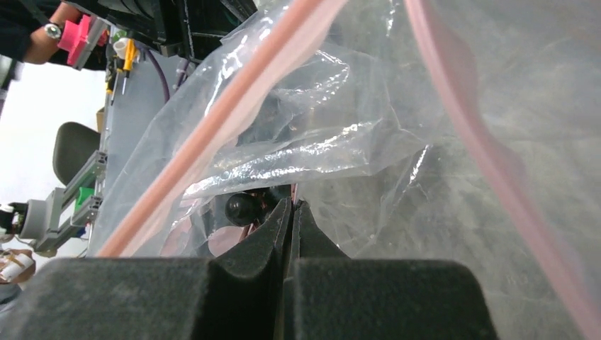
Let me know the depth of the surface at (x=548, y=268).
177 millimetres
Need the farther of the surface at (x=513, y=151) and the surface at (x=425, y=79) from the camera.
The surface at (x=425, y=79)
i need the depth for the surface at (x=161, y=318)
30 millimetres
